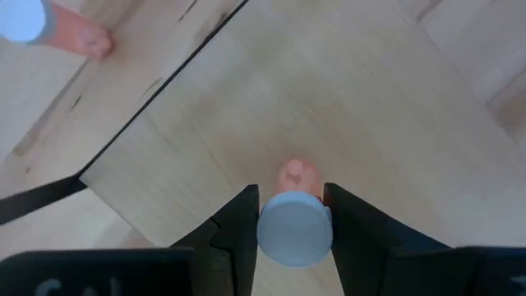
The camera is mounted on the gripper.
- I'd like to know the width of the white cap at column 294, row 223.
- The estimated width of the white cap at column 294, row 223 is 0.02 meters.
